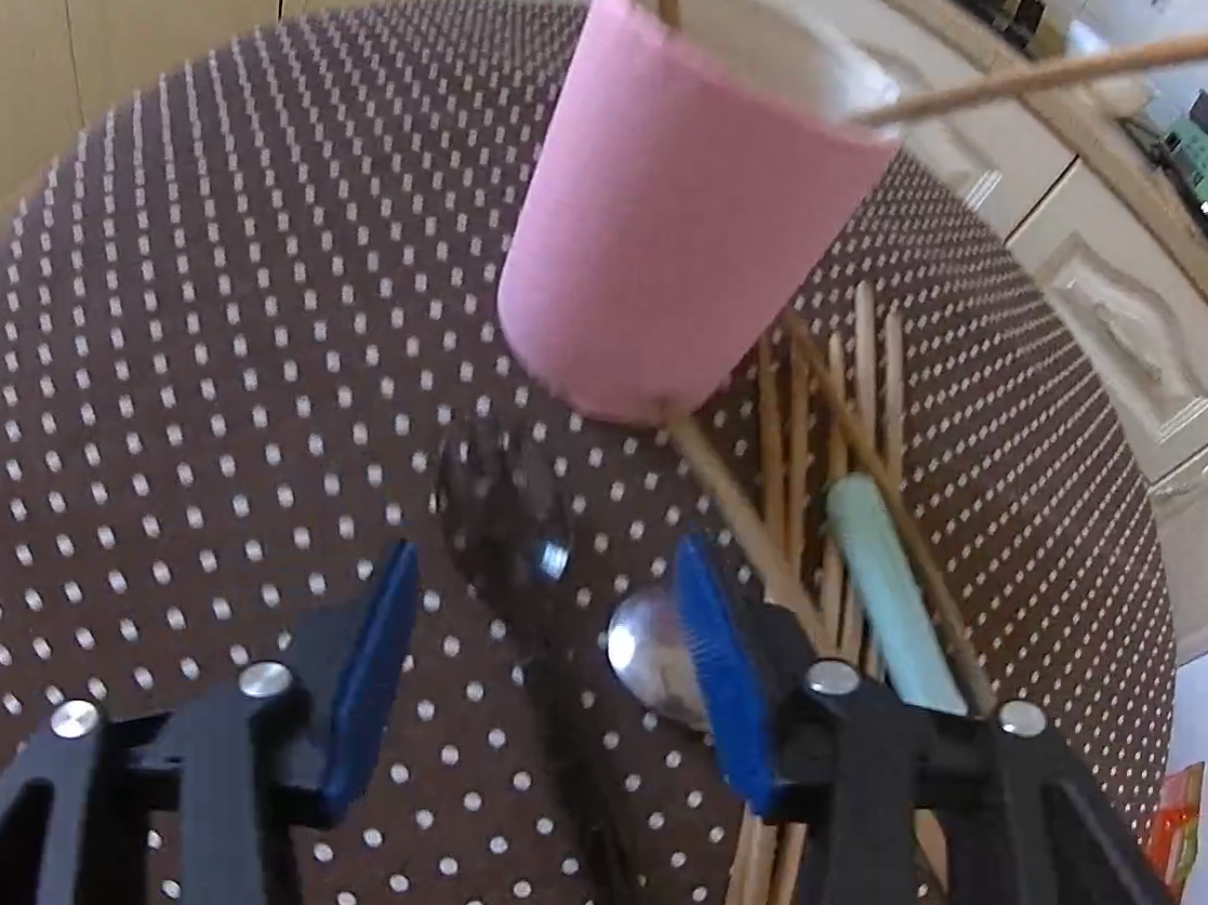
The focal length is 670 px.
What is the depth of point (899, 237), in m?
0.319
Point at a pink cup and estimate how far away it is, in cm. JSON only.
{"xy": [703, 165], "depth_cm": 12.9}
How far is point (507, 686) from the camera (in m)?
0.146
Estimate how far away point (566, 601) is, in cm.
16.2
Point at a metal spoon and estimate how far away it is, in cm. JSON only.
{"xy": [644, 639], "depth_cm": 15.5}
